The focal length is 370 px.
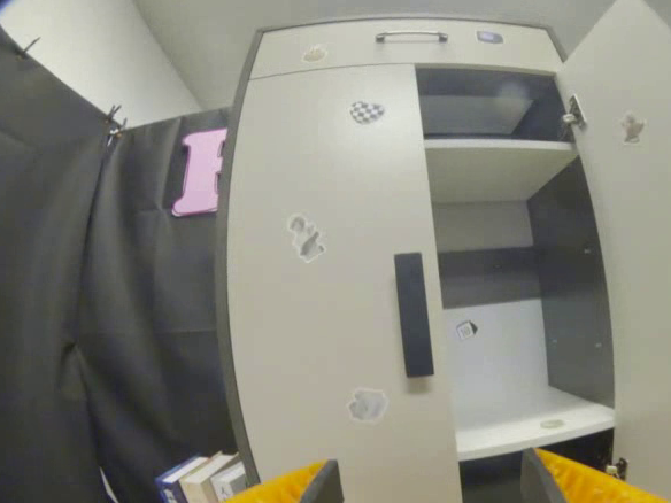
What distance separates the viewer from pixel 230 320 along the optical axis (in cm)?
46.4

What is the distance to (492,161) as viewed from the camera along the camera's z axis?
0.519m

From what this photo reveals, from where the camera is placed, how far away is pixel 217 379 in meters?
1.035

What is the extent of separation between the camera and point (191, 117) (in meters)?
1.334

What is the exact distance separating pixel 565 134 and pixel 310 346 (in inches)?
20.86

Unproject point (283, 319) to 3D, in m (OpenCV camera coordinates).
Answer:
(-0.068, 0.095, 0.451)

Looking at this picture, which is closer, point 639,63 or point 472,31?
point 639,63

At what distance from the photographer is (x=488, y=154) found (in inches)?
19.46

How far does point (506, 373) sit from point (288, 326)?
46.6cm

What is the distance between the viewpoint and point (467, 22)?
518 mm

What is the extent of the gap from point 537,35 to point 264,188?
55.1 cm

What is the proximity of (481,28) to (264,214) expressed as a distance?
51.8 cm

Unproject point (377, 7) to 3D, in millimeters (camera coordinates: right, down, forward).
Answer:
(133, -1752, 1840)

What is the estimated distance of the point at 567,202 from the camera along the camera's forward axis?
52.8 centimetres

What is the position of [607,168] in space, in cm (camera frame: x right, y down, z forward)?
(36.3, -14.3, 39.4)

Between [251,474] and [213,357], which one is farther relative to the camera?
[213,357]

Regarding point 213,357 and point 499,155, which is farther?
point 213,357

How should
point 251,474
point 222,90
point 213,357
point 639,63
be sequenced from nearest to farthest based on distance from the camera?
point 639,63
point 251,474
point 213,357
point 222,90

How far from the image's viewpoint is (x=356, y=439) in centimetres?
40.1

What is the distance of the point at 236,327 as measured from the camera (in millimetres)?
460

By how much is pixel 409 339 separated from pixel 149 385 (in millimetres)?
1012

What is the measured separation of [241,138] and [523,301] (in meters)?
0.617

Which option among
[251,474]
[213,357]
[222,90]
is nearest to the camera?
[251,474]
